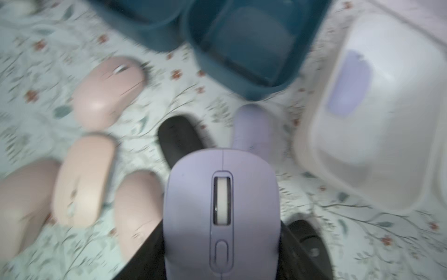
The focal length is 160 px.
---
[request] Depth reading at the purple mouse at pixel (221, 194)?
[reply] 7.0 centimeters.
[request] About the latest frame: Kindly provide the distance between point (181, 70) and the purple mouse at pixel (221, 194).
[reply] 23.7 centimeters.
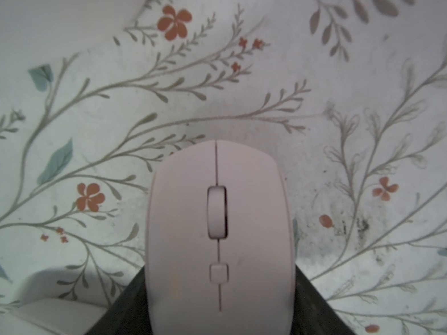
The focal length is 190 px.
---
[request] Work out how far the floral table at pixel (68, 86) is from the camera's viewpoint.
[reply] 9.0 centimeters.
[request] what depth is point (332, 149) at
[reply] 9.6 centimeters.
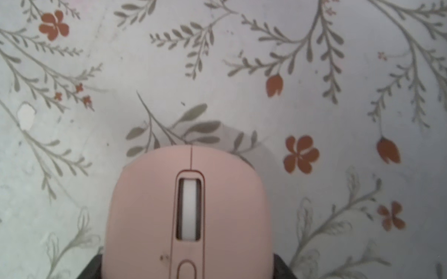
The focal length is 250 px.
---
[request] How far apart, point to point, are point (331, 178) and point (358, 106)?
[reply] 3.4 centimeters.
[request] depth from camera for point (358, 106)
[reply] 12.7 centimeters.
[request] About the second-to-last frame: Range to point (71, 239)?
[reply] 10.5 centimeters.
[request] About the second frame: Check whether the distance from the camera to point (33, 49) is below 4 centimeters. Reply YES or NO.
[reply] NO.
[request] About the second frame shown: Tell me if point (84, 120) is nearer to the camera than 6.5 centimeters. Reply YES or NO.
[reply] NO.
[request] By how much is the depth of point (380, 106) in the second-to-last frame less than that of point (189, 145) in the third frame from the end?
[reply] 12.2 centimeters.
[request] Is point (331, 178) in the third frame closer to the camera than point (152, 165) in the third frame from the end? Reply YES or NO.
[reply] YES.
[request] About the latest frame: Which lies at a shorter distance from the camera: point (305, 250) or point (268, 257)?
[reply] Point (268, 257).
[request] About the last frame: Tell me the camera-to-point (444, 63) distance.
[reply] 13.5 centimeters.
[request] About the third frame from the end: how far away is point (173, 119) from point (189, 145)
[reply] 4.9 centimeters.
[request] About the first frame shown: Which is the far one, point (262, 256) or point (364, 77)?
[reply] Point (364, 77).
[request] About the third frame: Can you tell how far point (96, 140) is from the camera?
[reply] 10.7 centimeters.
